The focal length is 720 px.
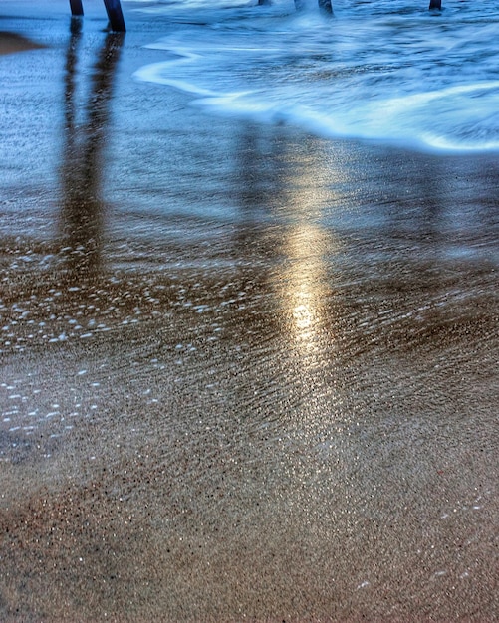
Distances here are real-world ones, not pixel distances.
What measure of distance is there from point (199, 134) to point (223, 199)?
1.32 m

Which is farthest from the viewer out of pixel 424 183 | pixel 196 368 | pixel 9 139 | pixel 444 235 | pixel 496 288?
pixel 9 139

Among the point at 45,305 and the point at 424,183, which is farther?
the point at 424,183

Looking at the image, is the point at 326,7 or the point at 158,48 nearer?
the point at 158,48

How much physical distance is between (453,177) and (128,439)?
2.52 m

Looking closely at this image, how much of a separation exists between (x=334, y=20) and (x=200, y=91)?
6161 millimetres

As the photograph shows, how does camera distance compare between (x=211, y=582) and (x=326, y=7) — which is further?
(x=326, y=7)

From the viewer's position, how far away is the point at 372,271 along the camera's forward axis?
2564mm

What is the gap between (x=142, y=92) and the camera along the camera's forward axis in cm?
572

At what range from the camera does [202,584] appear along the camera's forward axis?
1328 millimetres

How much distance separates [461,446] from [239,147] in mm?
2831

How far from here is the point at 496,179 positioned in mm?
3574

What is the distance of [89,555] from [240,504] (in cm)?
32

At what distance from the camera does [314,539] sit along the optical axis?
4.66 feet

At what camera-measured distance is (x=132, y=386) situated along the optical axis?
1896 mm

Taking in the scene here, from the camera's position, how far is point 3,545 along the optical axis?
1.39 metres

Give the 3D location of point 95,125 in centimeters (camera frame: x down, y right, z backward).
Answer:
(-119, -99, -459)

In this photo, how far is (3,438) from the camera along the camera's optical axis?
169 centimetres

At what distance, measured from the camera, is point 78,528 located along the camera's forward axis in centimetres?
144

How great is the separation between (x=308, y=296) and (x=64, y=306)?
80 cm

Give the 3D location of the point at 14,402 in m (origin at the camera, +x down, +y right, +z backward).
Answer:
(0.23, -0.60, -1.83)

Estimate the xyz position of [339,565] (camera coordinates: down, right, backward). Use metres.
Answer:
(0.48, 0.17, -1.37)

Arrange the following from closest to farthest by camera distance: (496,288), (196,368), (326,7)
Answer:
(196,368)
(496,288)
(326,7)
